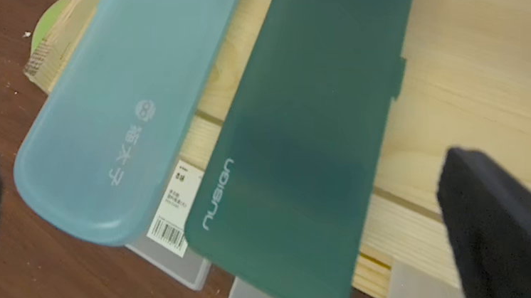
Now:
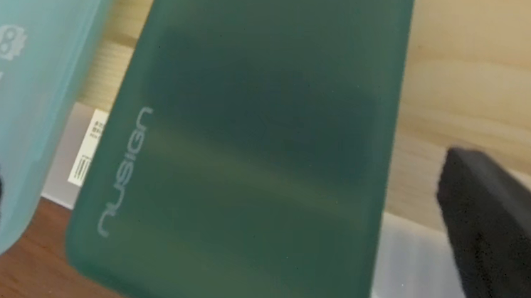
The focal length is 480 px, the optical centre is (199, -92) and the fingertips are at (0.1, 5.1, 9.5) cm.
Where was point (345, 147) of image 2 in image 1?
[341, 194]
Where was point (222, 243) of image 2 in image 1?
[271, 242]
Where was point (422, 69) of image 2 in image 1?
[399, 156]
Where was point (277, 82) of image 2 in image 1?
[305, 152]
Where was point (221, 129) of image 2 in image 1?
[271, 176]
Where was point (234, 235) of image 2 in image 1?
[278, 238]
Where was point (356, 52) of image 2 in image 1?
[352, 139]
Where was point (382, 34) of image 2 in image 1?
[368, 126]
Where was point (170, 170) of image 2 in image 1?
[242, 197]
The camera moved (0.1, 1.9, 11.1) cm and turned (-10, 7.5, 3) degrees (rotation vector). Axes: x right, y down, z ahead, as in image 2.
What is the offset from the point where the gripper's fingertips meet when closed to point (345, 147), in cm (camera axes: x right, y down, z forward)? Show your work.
Match in image 1: (341, 194)
Lens distortion: small, but non-square pixels can throw off triangulation
Depth by eye ~ 11.9 cm
Right of the camera ~ 3.6 cm
Down from the camera ~ 5.5 cm
From the fingertips = (right, down, depth) - fingertips = (3.6, 5.5, 11.9) - (0.1, 5.1, 9.5) = (3.5, 0.4, 2.4) cm
Between the fingers? no
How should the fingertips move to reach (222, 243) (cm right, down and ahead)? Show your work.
Match in image 1: (271, 242)
Lens distortion: small, but non-square pixels can throw off triangulation
Depth by eye ~ 11.2 cm
Right of the camera ~ 0.5 cm
Down from the camera ~ 7.3 cm
From the fingertips = (right, down, depth) - fingertips = (0.5, 7.3, 11.2) - (0.1, 5.1, 9.5) = (0.4, 2.2, 1.7) cm
Between the fingers? no
